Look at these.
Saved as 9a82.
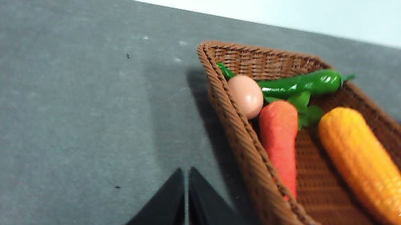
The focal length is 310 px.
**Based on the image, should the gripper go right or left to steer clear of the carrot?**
left

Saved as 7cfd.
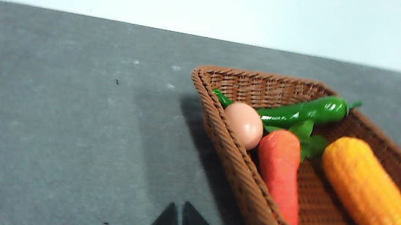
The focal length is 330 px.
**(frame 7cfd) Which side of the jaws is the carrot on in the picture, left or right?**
right

